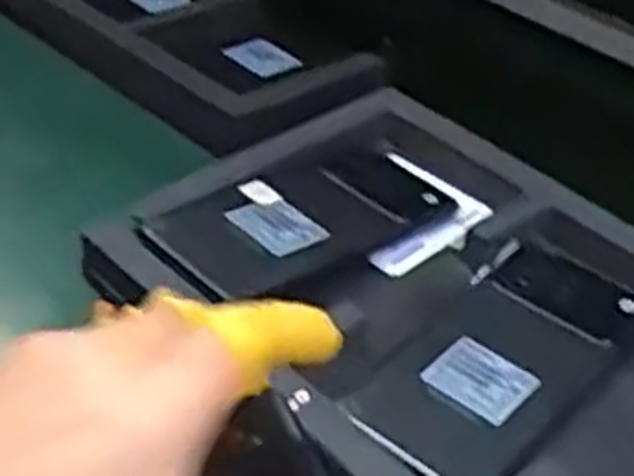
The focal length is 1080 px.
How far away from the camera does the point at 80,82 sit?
0.687m

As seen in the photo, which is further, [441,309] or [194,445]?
[441,309]

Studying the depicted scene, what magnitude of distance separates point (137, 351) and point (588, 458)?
0.786 feet

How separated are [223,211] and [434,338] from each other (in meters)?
0.125

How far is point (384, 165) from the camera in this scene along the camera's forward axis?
62.3 centimetres

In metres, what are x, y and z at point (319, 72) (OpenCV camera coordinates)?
(0.001, -0.102, 0.674)

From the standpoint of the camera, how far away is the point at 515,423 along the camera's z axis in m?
0.474

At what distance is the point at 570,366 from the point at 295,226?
0.147 meters

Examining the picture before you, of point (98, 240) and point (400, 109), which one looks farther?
point (400, 109)

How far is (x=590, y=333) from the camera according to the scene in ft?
1.677

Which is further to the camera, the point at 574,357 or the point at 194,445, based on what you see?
the point at 574,357

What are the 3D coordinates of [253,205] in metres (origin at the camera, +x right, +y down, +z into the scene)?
(-0.032, -0.016, 0.545)

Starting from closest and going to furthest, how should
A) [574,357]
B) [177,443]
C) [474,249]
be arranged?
[177,443]
[574,357]
[474,249]

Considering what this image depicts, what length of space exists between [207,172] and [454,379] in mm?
178

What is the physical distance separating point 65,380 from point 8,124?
1.316ft

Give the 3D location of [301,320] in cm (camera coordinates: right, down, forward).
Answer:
(-0.5, 2.4, 31.7)

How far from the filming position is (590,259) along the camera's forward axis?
1.801 ft

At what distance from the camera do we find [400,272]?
0.552m

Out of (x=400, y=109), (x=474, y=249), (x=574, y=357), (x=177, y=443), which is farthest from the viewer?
(x=400, y=109)

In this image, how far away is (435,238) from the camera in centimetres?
56.5

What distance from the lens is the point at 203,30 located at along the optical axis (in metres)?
0.702

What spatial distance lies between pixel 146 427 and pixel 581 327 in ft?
0.953

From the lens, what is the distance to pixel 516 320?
0.517 metres
